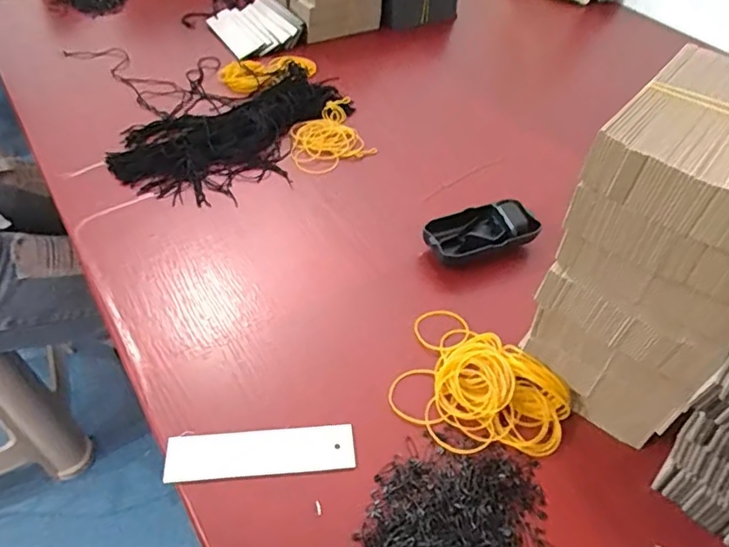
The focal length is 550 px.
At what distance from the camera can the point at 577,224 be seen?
12.52 inches

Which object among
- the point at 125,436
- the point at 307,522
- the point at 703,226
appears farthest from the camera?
the point at 125,436

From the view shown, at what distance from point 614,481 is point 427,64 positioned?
682 mm

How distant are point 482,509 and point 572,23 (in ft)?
3.046

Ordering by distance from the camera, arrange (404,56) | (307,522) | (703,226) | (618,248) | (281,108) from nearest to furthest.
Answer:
(703,226) → (618,248) → (307,522) → (281,108) → (404,56)

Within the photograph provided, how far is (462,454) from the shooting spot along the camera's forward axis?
15.31 inches

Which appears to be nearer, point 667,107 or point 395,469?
point 667,107

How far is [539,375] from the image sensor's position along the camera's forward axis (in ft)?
1.301

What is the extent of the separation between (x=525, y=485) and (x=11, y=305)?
729mm

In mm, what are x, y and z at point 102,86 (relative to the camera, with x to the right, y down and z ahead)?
(-330, -235, 697)

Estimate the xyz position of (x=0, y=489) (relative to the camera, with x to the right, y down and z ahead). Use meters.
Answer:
(-0.724, 0.430, 1.099)

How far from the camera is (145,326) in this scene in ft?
1.464

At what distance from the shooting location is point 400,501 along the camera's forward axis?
0.361m

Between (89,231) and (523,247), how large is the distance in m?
0.405

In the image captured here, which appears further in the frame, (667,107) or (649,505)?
(649,505)

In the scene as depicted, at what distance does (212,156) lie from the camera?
1.929 feet

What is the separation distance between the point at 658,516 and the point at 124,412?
111.1cm

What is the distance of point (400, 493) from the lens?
36.6cm

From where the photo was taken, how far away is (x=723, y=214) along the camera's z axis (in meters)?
0.257

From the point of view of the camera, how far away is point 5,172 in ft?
2.884

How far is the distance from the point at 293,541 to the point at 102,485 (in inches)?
37.29

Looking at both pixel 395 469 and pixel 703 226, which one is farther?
pixel 395 469

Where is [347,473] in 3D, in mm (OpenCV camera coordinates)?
(-12, 135, 375)
